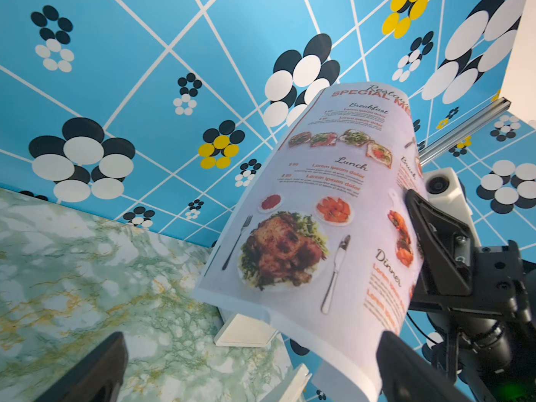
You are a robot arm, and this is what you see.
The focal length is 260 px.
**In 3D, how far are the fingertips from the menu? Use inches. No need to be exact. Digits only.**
3

